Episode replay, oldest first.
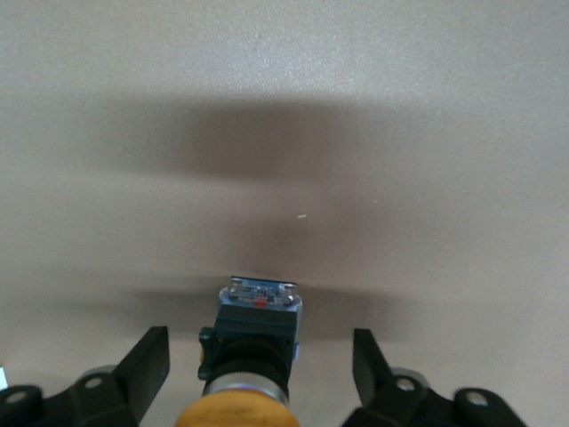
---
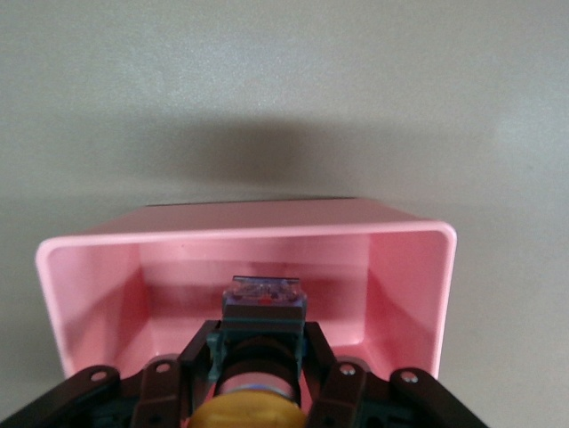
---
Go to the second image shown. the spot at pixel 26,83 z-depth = 16 cm.
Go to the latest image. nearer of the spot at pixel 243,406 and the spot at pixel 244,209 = The spot at pixel 243,406.
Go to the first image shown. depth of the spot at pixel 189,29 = 13 cm.
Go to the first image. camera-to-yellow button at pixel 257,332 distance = 13 cm.
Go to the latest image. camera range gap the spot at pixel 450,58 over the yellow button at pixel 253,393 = 8 cm.
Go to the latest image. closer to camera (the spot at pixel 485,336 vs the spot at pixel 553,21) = The spot at pixel 553,21.
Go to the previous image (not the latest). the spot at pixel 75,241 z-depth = 16 cm.
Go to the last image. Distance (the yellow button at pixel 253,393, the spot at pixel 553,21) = 23 cm.
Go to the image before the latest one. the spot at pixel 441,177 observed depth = 15 cm.
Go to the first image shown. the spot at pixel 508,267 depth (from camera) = 16 cm.
